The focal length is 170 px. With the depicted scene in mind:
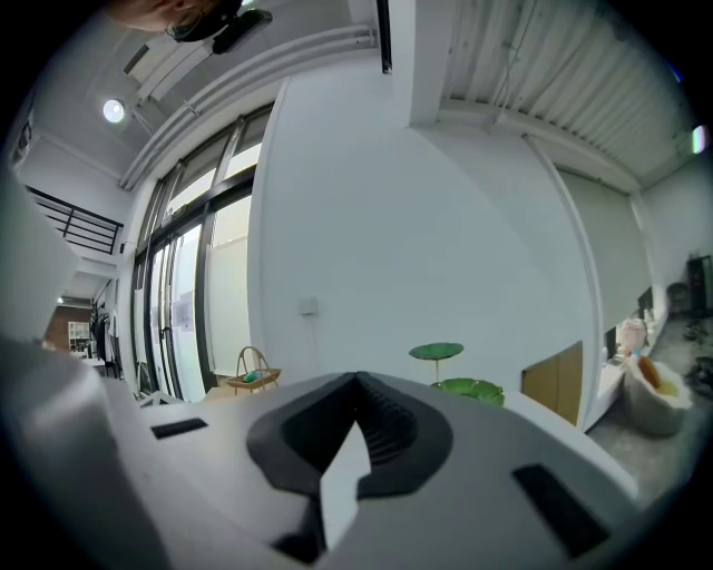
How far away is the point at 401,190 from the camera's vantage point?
842 millimetres

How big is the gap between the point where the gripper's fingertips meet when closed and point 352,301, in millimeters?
693

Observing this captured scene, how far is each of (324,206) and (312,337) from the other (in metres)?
0.717

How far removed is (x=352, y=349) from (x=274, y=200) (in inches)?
39.76

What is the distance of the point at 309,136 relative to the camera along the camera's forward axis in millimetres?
1003

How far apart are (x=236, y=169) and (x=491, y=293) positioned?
2787 mm

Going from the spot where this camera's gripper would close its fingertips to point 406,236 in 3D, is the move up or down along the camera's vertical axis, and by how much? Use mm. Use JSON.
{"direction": "up", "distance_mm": 306}

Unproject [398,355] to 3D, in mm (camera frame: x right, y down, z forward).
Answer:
(188, 320, 736)

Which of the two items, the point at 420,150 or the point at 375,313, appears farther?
the point at 420,150

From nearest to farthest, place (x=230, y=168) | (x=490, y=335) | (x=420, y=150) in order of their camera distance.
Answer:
(x=490, y=335) → (x=420, y=150) → (x=230, y=168)

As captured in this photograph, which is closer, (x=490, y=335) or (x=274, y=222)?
(x=490, y=335)

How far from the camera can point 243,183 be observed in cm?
132.6

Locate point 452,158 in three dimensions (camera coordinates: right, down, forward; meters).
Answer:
(0.610, -0.826, 0.838)

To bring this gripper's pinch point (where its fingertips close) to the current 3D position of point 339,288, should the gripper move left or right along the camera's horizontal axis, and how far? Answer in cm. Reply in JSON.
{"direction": "left", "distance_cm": 8.4}

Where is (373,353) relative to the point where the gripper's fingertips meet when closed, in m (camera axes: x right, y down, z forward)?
(0.081, 0.259, 0.646)

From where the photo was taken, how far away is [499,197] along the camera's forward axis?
2.522 feet

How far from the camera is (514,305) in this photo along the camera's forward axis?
2.252 ft

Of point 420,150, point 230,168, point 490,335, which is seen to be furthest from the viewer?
point 230,168

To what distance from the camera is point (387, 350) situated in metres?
0.747

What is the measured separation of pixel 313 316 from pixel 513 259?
1.111m

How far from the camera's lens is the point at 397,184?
850 mm

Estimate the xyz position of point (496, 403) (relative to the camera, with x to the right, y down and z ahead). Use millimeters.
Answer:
(304, 257, 260)

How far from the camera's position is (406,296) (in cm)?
76.7

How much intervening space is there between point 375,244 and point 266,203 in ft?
2.559

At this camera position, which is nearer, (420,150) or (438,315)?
(438,315)

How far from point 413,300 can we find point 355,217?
51.7 centimetres

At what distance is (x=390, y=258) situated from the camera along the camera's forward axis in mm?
801
